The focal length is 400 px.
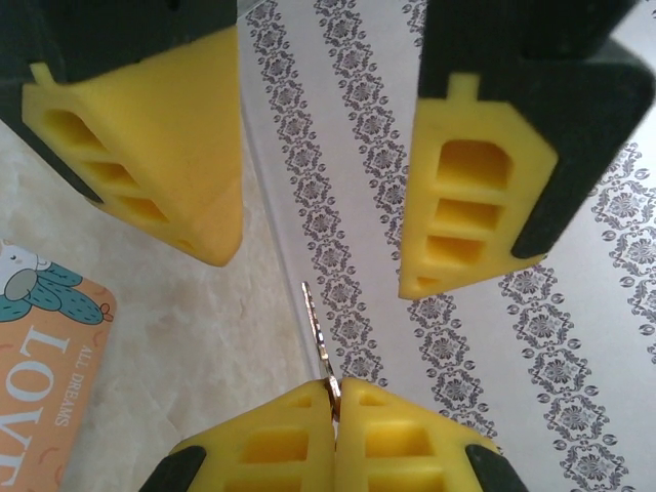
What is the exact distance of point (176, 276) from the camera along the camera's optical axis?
17.96 inches

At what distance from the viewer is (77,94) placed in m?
0.064

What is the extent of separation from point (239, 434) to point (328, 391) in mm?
22

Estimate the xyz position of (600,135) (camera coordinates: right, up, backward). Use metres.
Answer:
(0.032, 0.013, -0.046)

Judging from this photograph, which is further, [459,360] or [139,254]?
[459,360]

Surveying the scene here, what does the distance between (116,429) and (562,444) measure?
0.524 m

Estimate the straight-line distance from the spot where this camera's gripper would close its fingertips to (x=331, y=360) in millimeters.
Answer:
578

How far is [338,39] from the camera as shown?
67.6cm

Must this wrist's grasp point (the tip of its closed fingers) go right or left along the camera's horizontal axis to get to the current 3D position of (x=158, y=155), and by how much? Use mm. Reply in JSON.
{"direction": "left", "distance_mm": 35}

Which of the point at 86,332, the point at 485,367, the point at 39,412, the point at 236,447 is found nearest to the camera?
the point at 236,447

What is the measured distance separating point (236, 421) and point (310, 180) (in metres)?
0.633

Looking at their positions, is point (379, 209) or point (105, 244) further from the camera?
point (379, 209)

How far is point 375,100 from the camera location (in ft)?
2.115

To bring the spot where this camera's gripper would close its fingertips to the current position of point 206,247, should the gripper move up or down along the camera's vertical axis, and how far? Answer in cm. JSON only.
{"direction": "up", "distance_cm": 3.6}

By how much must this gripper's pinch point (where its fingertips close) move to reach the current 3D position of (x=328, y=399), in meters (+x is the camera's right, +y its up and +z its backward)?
(-0.001, 0.006, 0.013)

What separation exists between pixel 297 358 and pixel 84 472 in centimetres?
33.5

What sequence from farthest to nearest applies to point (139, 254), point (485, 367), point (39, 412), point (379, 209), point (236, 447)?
point (379, 209), point (485, 367), point (139, 254), point (39, 412), point (236, 447)

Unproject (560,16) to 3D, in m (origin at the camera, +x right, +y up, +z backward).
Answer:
(0.022, 0.022, -0.037)

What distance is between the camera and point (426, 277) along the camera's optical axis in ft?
0.283

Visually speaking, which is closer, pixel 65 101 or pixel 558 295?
pixel 65 101

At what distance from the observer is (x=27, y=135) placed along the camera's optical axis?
77 mm

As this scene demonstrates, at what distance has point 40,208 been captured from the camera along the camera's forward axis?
0.346 meters

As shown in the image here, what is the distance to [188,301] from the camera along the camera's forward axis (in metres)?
0.459

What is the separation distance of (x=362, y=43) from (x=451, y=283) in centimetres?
67.0

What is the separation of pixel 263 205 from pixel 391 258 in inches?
8.86

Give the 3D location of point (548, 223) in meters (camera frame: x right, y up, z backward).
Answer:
(0.035, 0.004, -0.063)

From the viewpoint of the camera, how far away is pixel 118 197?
91 millimetres
